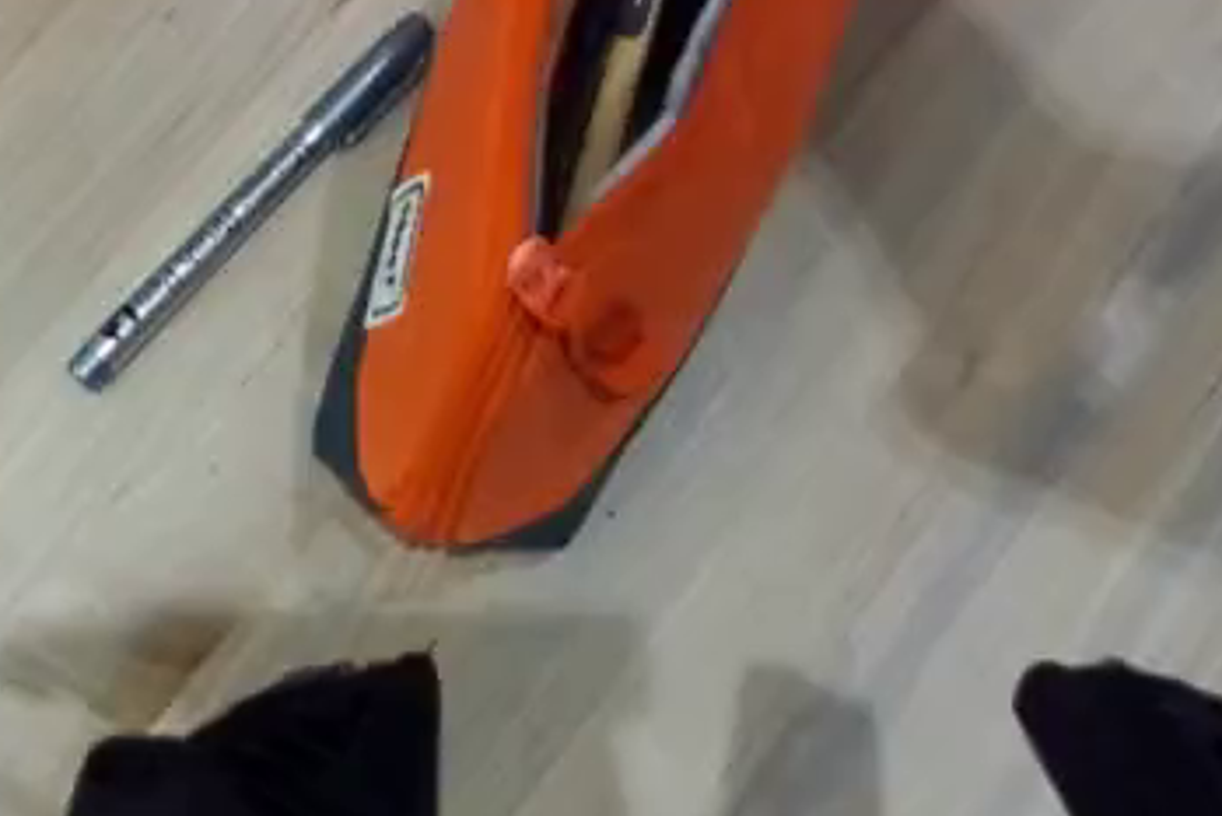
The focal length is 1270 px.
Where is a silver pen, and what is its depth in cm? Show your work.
Location: (376, 78)
Opposite edges: (77, 379), (429, 27)
Size in pixels = sqrt((429 - 77)^2 + (379 - 27)^2) = 498 px
Actual size: about 14.2 cm
Depth = focal length * actual size / size in pixels = 1270 * 14.2 / 498 = 36.2 cm
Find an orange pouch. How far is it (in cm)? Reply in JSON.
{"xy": [516, 334], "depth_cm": 27.2}
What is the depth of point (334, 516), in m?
0.35
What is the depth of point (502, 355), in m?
0.27
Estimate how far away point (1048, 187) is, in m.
0.39
